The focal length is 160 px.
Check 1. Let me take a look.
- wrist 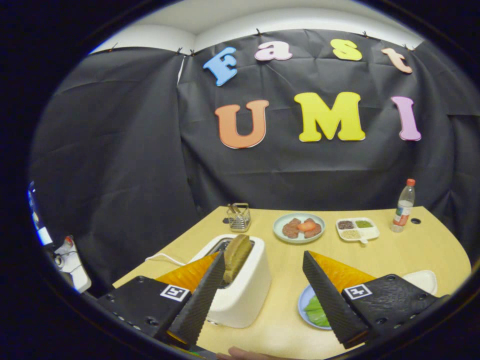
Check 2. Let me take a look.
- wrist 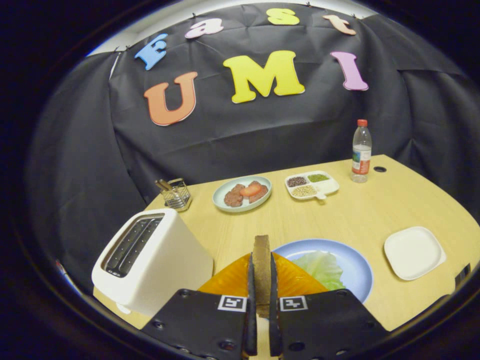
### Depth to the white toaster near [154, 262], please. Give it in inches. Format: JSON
{"value_in": 5.5}

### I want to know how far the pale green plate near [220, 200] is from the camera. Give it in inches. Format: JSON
{"value_in": 21.3}

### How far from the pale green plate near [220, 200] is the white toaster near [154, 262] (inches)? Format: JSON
{"value_in": 15.9}

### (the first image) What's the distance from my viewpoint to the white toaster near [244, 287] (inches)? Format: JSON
{"value_in": 7.0}

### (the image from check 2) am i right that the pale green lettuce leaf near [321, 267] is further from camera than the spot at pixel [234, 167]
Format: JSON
{"value": false}

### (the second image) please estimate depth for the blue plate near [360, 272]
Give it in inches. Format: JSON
{"value_in": 6.3}

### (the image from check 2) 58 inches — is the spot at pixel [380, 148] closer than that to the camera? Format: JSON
{"value": true}

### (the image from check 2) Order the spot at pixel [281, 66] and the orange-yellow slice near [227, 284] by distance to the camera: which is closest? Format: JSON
{"value": "orange-yellow slice near [227, 284]"}

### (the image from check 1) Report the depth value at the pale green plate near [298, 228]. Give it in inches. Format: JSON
{"value_in": 21.4}

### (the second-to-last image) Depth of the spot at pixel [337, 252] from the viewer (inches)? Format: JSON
{"value_in": 15.1}

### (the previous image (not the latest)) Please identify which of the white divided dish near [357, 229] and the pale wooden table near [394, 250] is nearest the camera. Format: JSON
{"value": "pale wooden table"}

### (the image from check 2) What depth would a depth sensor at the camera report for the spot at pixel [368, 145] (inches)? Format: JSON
{"value_in": 14.3}

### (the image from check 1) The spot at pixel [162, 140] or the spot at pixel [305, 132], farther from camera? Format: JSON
{"value": "spot at pixel [162, 140]"}

